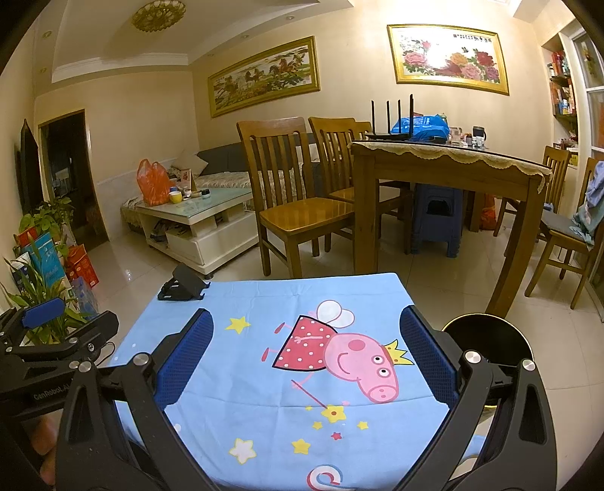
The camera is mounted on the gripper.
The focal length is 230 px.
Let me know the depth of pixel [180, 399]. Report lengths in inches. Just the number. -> 10.5
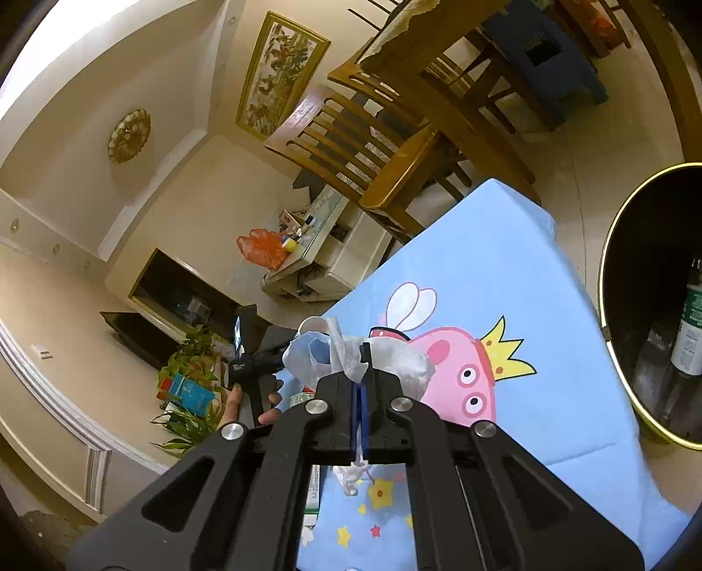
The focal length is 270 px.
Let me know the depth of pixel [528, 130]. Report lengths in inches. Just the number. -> 39.9
